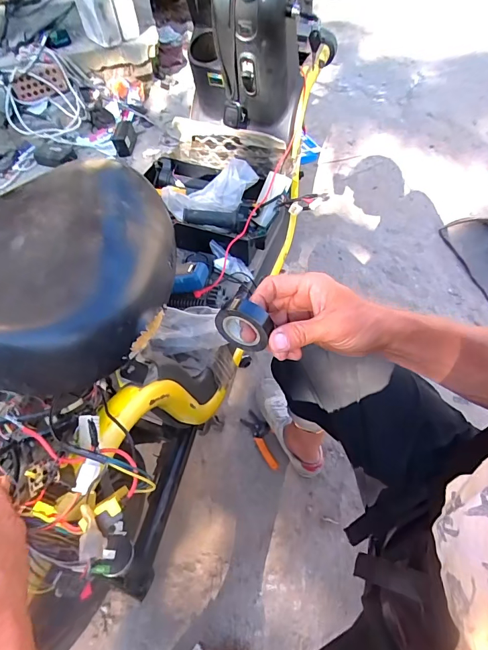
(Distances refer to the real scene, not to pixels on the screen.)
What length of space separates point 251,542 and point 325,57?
3.732 ft

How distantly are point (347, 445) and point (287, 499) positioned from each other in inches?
15.32

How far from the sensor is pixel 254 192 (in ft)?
2.912

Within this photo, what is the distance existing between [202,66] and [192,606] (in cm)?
106.6

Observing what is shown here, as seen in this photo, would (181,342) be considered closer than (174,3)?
Yes

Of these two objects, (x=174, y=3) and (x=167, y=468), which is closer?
(x=167, y=468)

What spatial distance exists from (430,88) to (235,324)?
6.682 ft

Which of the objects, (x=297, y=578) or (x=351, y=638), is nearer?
(x=351, y=638)

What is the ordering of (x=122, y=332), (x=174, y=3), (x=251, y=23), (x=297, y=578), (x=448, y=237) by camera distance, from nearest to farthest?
(x=122, y=332), (x=251, y=23), (x=297, y=578), (x=448, y=237), (x=174, y=3)

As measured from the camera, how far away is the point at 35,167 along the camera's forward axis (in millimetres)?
1560

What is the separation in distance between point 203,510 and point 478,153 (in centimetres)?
163.2

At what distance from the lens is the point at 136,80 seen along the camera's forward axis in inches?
66.12

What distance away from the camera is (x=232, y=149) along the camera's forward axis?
2.784 ft

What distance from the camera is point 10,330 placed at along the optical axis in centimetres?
33.0

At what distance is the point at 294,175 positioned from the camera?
2.910 ft

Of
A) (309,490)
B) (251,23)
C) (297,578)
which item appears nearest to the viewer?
(251,23)

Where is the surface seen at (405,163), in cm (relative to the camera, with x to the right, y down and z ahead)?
(62.3, -62.0, 147.1)

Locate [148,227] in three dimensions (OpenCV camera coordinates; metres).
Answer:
(-0.108, -0.110, 0.433)

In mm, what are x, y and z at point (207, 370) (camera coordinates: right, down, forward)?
(-67, 83, 700)

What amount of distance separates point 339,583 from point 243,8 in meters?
1.061

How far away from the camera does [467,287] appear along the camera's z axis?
3.875 feet

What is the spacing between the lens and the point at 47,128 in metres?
1.574

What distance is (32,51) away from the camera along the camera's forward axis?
60.54 inches
